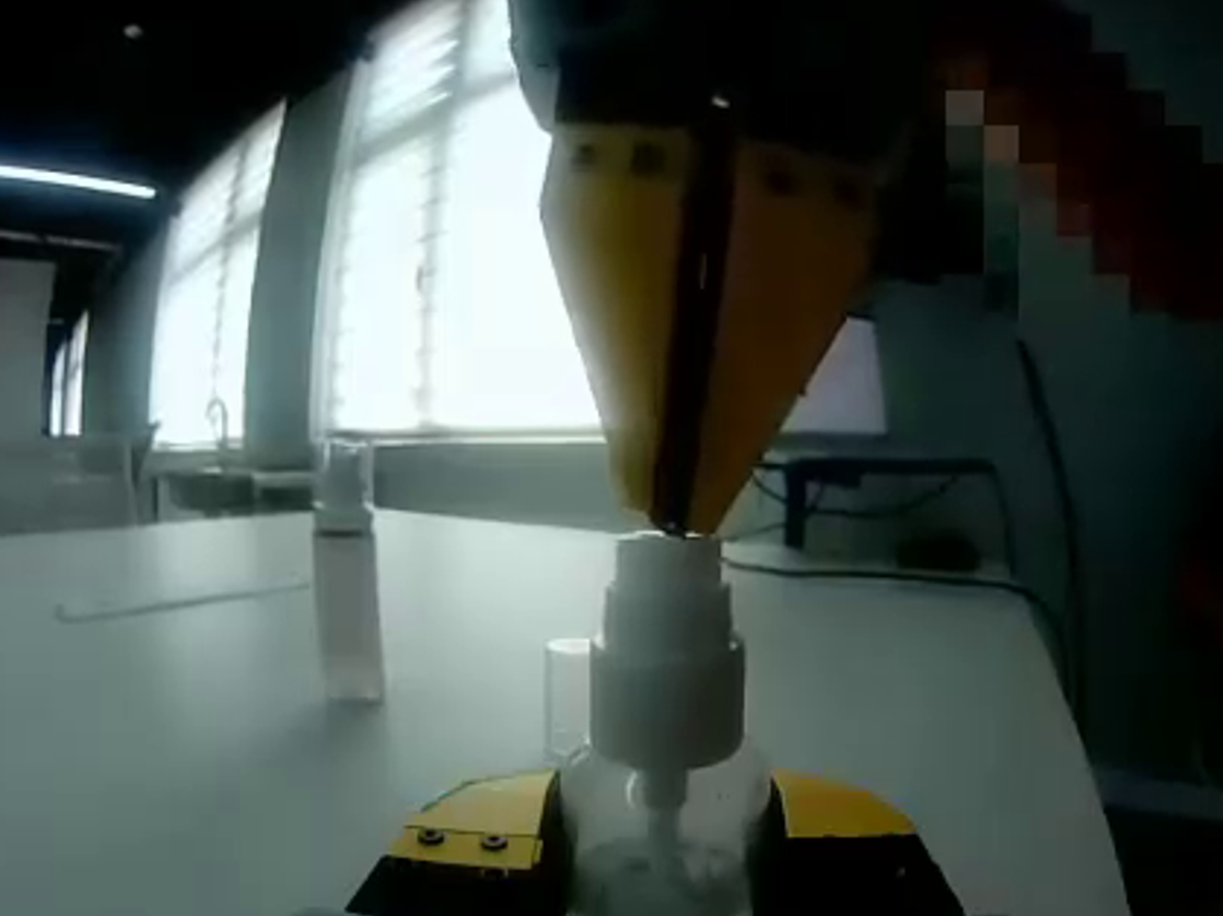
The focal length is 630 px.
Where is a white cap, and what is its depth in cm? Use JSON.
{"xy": [666, 651], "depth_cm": 8.2}
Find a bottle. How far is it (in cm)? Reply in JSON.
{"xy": [666, 789], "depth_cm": 8.2}
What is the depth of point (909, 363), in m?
1.038
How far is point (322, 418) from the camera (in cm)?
214.4
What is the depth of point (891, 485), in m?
1.077
